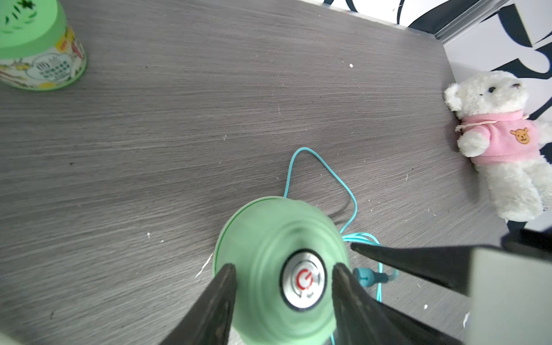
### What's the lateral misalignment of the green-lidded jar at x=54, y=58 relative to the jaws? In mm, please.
171 millimeters to the left

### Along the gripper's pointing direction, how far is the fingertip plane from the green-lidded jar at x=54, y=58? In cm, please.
10.1 centimeters

